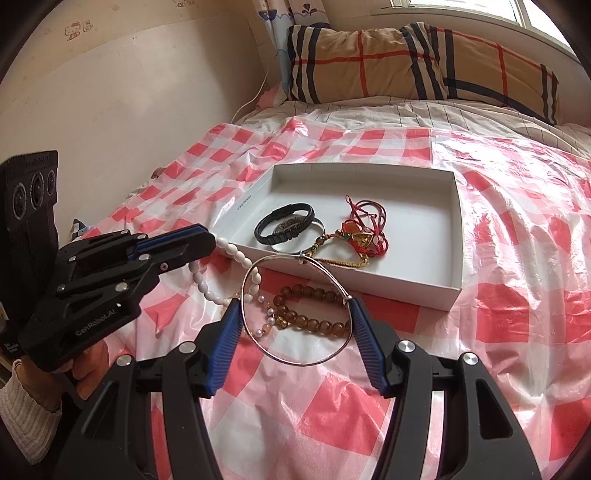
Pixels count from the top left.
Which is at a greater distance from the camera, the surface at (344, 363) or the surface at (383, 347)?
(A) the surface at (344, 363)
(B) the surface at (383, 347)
A

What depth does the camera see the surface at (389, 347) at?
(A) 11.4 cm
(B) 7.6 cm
B

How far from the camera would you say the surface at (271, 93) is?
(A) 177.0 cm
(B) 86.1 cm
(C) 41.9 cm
B

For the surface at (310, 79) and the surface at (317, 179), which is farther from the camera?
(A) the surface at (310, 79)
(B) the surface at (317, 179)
A

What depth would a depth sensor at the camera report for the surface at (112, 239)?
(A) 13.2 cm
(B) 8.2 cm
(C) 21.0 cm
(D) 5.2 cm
A

